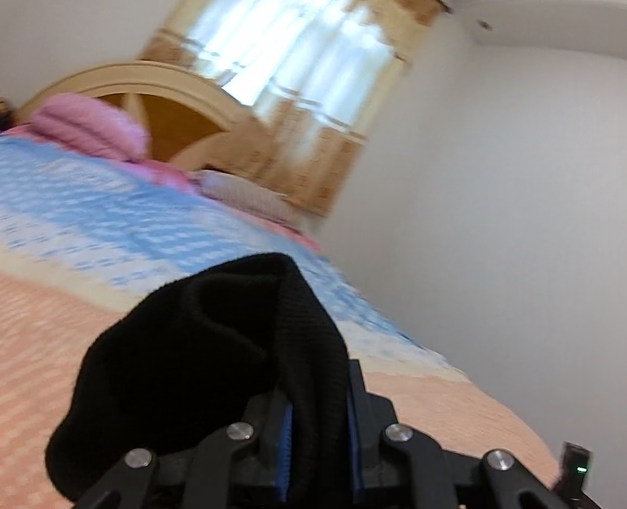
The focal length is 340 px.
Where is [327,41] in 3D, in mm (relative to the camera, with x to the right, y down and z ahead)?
(76, -1294, 1713)

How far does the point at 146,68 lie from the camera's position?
141.2 cm

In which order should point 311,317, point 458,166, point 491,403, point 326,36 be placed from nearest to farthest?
point 311,317 < point 491,403 < point 326,36 < point 458,166

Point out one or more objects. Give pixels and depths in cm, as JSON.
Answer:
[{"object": "pants", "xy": [222, 348], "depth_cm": 11.6}]

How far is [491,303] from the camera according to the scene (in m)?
1.50

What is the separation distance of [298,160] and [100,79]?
1.27m

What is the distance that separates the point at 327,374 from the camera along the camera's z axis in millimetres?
102

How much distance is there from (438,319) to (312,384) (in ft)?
5.95

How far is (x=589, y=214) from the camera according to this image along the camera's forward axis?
117.2 centimetres

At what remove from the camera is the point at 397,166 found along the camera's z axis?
2301mm

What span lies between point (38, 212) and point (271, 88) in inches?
59.25

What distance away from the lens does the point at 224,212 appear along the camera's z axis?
1.34 m

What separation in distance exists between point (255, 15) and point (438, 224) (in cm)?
167.1

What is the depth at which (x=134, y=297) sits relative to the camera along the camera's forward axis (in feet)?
1.58

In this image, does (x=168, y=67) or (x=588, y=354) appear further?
(x=168, y=67)

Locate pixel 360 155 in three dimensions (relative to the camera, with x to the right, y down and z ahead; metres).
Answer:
(0.309, -0.672, 2.160)

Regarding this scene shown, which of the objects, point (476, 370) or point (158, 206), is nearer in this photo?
point (158, 206)

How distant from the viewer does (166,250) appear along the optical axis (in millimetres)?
713
